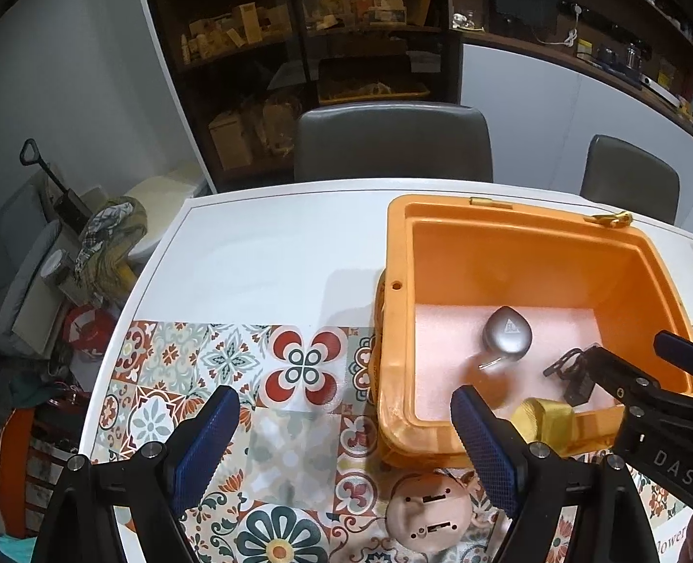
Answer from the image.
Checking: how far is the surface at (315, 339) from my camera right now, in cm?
Roughly 33.0cm.

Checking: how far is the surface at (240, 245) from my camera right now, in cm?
Roughly 44.5cm.

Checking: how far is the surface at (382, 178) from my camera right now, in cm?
Roughly 51.4cm.

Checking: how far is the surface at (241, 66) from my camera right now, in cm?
Roughly 97.2cm.

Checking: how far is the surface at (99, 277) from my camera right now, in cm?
Roughly 84.6cm.

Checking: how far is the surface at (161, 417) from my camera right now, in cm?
Roughly 28.1cm.

